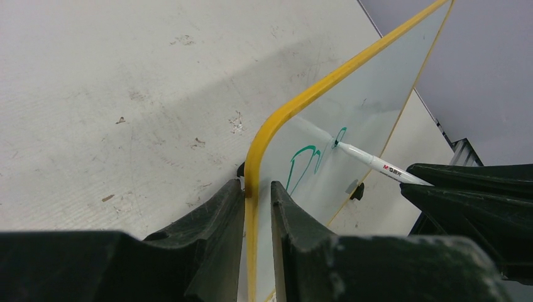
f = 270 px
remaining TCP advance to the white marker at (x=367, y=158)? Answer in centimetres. 5.5cm
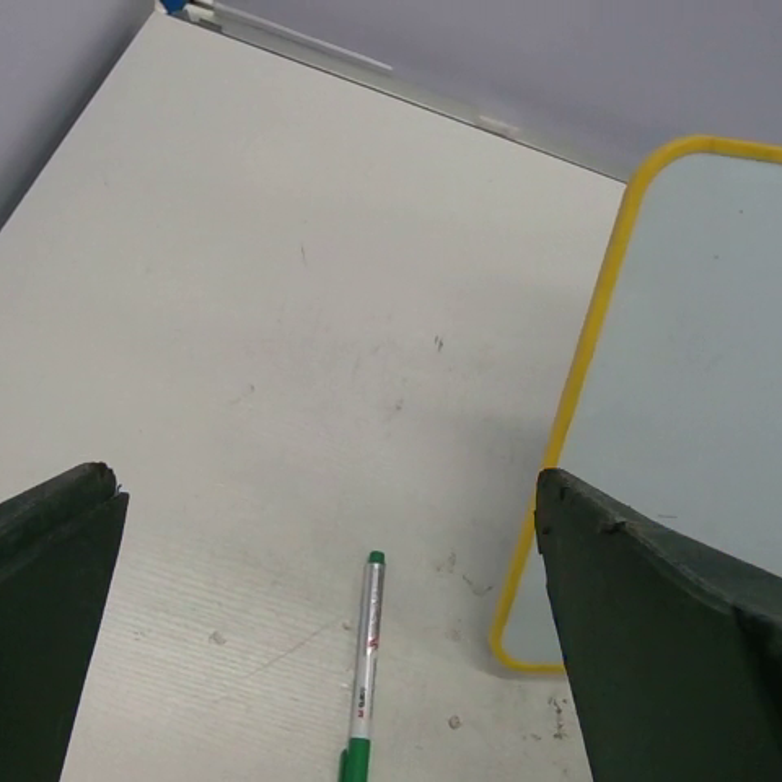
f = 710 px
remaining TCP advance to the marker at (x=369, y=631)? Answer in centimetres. 6.8cm
